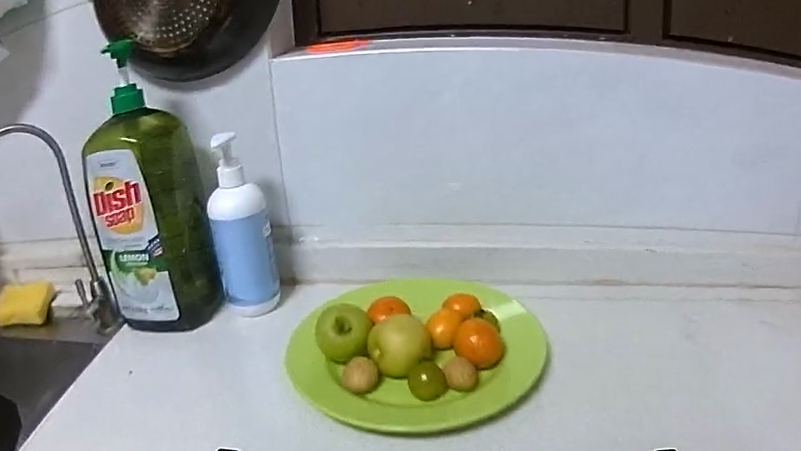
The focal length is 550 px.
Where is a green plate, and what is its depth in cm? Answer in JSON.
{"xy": [391, 412], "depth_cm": 39.3}
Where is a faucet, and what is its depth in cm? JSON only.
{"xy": [100, 303], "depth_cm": 53.2}
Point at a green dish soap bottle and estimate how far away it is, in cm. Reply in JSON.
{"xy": [139, 159], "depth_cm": 42.6}
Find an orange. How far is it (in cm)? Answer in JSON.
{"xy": [480, 344], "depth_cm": 43.5}
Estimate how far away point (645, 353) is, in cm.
46.8
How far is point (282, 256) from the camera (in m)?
0.593
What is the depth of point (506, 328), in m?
0.485
